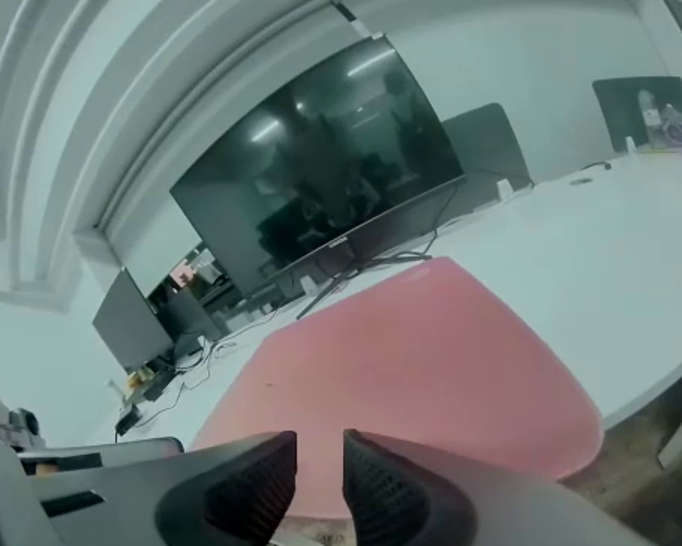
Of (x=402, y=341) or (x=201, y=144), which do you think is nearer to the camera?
(x=402, y=341)

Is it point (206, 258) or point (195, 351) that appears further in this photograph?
point (206, 258)

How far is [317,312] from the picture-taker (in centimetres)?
50.0

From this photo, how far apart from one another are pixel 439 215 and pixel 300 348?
1.638 feet

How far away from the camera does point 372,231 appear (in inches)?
24.70

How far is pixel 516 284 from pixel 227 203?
1.943ft

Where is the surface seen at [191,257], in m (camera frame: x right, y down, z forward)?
(-0.809, -0.114, 1.108)

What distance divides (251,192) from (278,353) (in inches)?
14.66

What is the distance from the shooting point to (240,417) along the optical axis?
248 mm

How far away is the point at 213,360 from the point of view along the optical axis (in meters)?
0.59

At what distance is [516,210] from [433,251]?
23.4cm

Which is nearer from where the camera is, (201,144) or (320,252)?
(320,252)

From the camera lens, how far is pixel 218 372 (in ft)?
1.59

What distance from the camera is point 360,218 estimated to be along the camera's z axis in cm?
51.2

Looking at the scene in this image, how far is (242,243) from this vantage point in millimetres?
555

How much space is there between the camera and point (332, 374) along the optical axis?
10.00 inches

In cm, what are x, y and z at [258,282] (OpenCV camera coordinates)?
(-21.8, 2.2, 58.5)

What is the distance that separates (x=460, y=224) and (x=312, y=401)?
1.854 ft

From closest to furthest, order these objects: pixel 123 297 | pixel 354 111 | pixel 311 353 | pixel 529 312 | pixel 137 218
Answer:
pixel 529 312, pixel 311 353, pixel 354 111, pixel 123 297, pixel 137 218

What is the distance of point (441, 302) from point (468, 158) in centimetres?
48.0

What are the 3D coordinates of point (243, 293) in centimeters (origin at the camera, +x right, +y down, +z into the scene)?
(-27.0, 5.1, 60.0)

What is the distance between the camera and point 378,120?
447mm

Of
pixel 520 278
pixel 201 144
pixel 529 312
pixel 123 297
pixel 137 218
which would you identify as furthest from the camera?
pixel 137 218
